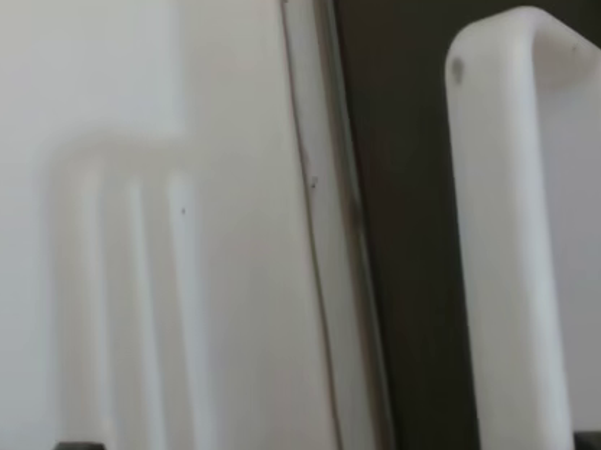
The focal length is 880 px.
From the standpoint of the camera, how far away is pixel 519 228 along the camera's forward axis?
0.113 m

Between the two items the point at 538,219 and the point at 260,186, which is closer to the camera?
the point at 538,219

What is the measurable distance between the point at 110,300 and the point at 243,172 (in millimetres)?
41

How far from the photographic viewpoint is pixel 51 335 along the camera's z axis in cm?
13.0

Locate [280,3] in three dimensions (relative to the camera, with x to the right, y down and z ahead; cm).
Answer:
(-0.4, -4.7, 18.9)

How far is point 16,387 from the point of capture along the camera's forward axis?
12.4 cm

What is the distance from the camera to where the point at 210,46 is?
0.553 feet

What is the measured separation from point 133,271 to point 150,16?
0.155 ft

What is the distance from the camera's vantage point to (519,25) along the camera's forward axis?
0.391ft

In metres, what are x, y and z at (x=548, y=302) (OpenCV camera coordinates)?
(0.032, 0.010, 0.113)

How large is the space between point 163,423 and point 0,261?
0.037 m

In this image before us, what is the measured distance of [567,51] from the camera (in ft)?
0.438

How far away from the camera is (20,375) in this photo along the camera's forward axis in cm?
12.5

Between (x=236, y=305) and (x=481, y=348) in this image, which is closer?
(x=481, y=348)

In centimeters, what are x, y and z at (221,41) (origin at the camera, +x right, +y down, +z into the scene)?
(-1.5, -3.5, 17.1)

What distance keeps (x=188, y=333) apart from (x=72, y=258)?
0.081 feet

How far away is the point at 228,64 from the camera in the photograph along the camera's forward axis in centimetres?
17.2

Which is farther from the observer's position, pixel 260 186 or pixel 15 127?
pixel 260 186

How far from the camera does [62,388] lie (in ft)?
0.424
